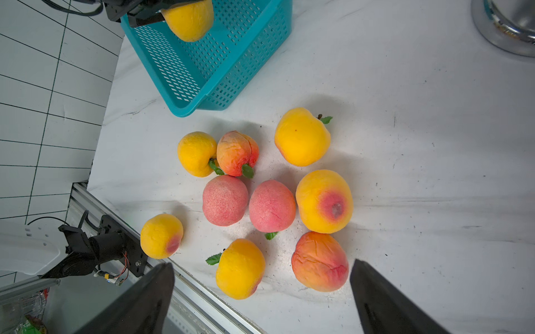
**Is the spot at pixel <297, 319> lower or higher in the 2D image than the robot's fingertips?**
lower

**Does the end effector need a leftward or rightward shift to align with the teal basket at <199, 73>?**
left

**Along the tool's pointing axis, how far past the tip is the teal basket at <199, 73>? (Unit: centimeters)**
approx. 38.5 cm

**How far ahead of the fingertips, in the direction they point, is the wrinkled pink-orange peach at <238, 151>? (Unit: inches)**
approx. 8.2 in

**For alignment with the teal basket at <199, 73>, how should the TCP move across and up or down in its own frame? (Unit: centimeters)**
left by 13.6 cm, up by 7.6 cm

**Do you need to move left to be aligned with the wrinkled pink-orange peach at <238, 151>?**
yes

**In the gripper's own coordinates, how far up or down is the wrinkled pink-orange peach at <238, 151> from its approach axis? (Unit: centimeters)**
down by 2.2 cm

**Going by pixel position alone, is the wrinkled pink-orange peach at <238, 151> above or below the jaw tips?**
above

